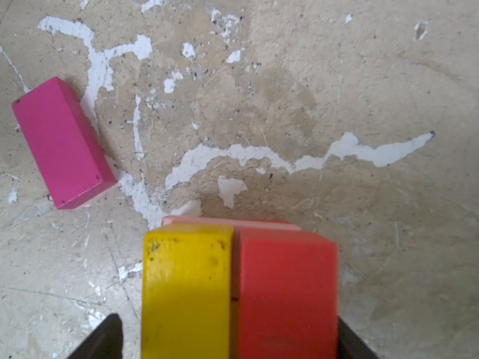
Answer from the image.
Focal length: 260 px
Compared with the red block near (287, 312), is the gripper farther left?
Yes.
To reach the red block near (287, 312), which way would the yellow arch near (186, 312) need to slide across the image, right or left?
right
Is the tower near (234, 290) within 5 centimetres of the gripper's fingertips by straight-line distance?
Yes.
